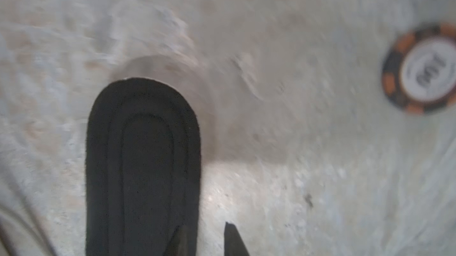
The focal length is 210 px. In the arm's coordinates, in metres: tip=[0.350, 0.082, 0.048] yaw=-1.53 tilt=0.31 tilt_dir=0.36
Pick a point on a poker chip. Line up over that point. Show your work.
Poker chip: at (429, 68)
Spot straight below the gripper: (211, 190)
Gap right in the picture ≈ 0.107 m
Gap up in the picture ≈ 0.069 m
Picture right, in the arm's axes = (cos(yaw), sin(yaw)) = (cos(-1.53), sin(-1.53)) = (0.041, -0.999)
Picture up, in the arm's axes = (-sin(yaw), cos(yaw)) = (0.999, 0.041)
Move = gap right × picture right + gap up × picture up = 0.107 × (0.041, -0.999) + 0.069 × (0.999, 0.041) = (0.073, -0.104) m
New position = tip + move = (0.350, 0.082) + (0.073, -0.104) = (0.423, -0.022) m
Distance to move = √(0.073² + (-0.104)²) = 0.127 m
Lined up before the move (within 0.02 m)? 0.127 ≥ 0.02, so no
